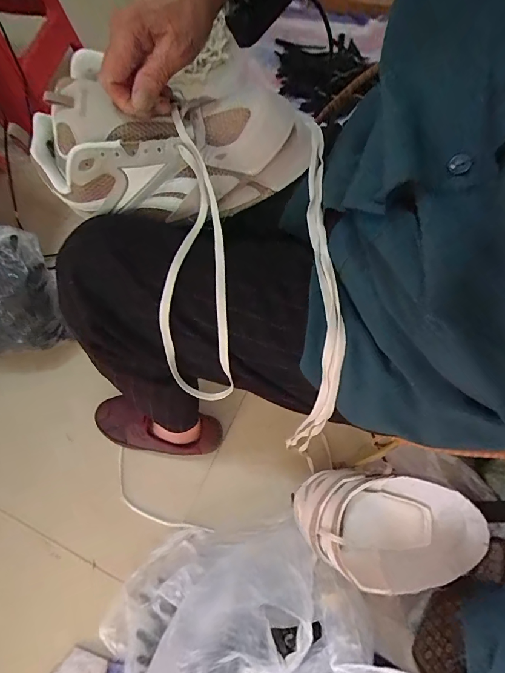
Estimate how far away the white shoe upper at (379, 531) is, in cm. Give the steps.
Edges: (294, 513), (490, 538)
Actual span across the line of sight ≈ 30.5 cm
Span in the image = sqrt((490 - 294)^2 + (538 - 513)^2) = 198 px
Focal length ≈ 370 px
Distance from the camera = focal length * actual span / span in the image = 370 * 30.5 / 198 = 57.0 cm
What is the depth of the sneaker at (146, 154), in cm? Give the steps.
Edges: (33, 118), (300, 177)
Actual span across the line of sight ≈ 27.8 cm
Span in the image = sqrt((300 - 33)^2 + (177 - 118)^2) = 273 px
Distance from the camera = focal length * actual span / span in the image = 370 * 27.8 / 273 = 37.7 cm
